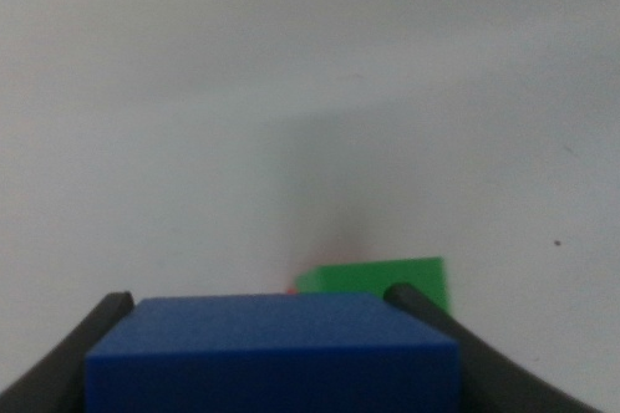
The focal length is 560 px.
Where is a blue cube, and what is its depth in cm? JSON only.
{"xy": [313, 352], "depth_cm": 9.2}
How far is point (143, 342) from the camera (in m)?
0.097
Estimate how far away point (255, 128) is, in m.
0.332
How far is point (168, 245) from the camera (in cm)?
31.1
